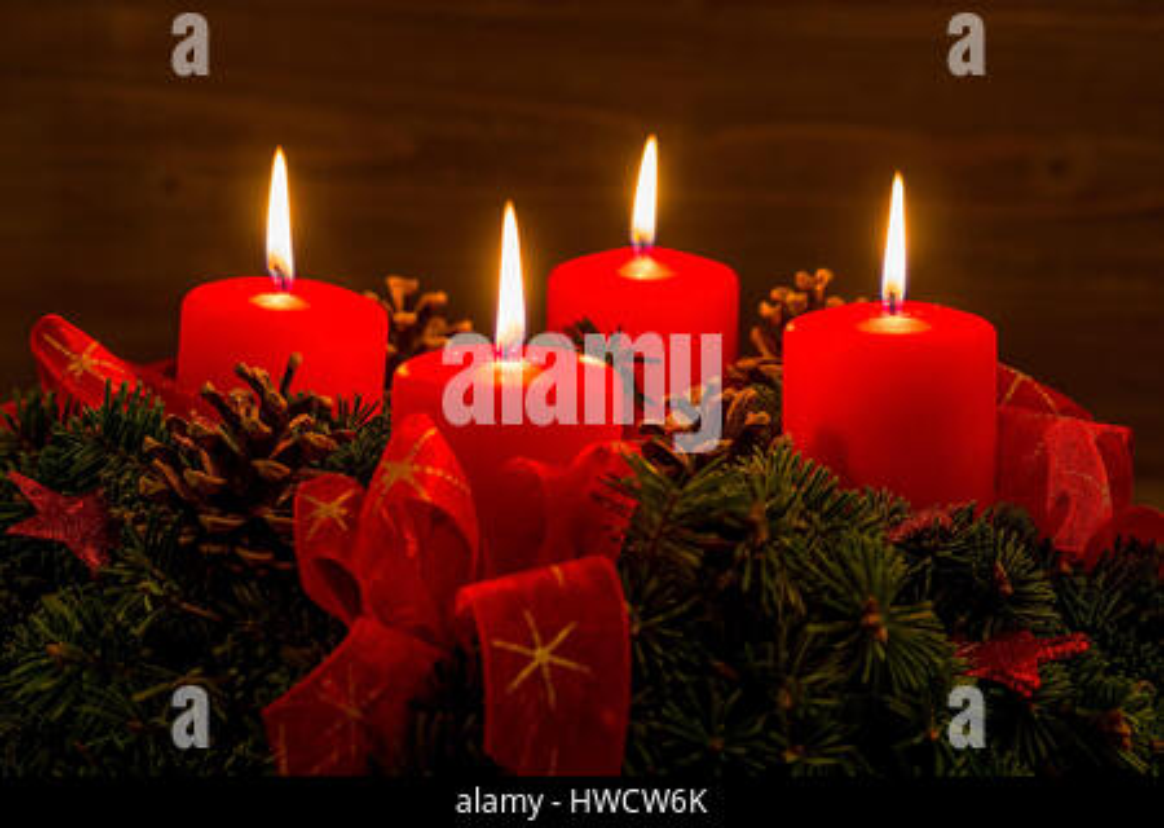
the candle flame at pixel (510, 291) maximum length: 1.7 inches
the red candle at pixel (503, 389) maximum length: 3.7 inches
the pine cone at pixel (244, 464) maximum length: 2.2 inches
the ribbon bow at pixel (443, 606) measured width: 3.4 inches
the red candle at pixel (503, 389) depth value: 25.0 inches
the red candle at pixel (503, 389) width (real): 2.3 inches
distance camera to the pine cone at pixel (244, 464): 25.1 inches
